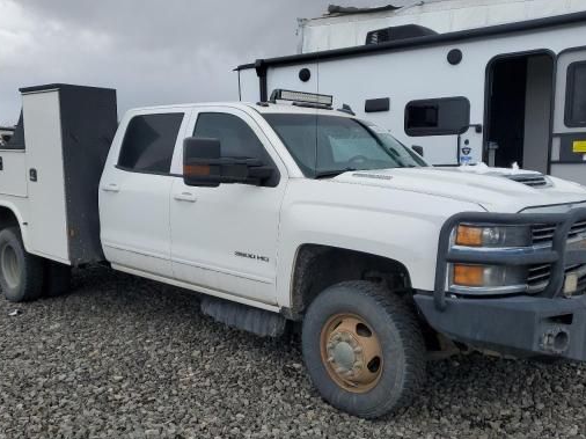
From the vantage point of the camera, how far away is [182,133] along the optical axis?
15.8ft

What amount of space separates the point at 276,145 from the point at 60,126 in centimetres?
224

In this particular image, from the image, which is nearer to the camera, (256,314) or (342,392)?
(342,392)

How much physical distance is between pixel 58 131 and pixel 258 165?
230cm

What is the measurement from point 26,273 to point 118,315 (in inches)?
42.1

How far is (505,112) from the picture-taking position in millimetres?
8744

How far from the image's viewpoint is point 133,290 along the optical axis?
6579 mm

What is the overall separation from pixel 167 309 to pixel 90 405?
2037 mm

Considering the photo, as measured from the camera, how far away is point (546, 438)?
11.0ft

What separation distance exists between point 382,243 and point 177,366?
6.39 ft

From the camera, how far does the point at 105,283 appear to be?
270 inches

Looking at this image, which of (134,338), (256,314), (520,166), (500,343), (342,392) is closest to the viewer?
(500,343)

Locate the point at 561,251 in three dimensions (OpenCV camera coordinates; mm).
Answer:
(1332, 161, 3082)

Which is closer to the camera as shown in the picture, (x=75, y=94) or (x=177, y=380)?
(x=177, y=380)

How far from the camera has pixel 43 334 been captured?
5234 mm

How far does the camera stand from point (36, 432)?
3483 millimetres

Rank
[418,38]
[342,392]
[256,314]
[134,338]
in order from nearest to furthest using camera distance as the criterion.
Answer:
1. [342,392]
2. [256,314]
3. [134,338]
4. [418,38]

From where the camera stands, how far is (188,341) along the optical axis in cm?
497

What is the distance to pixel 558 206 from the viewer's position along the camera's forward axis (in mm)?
3445

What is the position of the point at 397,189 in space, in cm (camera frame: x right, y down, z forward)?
(58, -17, 345)

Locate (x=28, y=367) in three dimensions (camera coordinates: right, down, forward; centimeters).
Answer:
(-189, 106, 446)

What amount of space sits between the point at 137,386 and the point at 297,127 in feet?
6.79

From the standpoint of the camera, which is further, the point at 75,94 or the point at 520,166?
the point at 520,166
